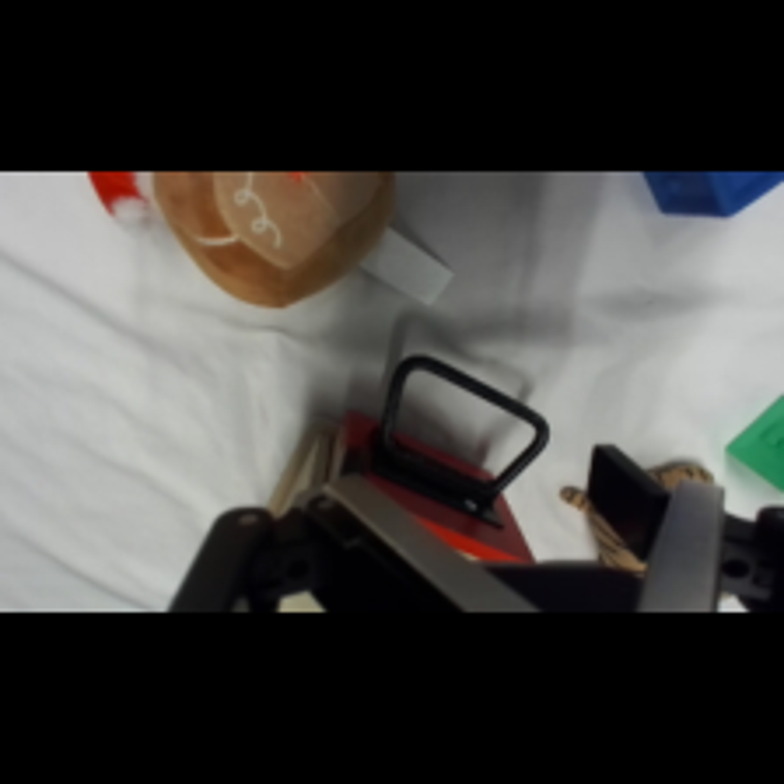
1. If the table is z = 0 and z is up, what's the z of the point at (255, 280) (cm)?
roughly 6.9 cm
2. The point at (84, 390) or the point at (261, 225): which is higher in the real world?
the point at (261, 225)
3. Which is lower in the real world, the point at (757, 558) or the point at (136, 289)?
the point at (136, 289)
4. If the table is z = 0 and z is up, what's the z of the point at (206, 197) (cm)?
roughly 7.3 cm
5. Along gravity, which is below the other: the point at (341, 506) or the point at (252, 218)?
the point at (252, 218)
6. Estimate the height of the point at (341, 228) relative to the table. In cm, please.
roughly 6.7 cm
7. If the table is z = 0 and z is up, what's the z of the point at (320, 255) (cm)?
roughly 6.8 cm
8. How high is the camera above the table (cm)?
roughly 26.9 cm
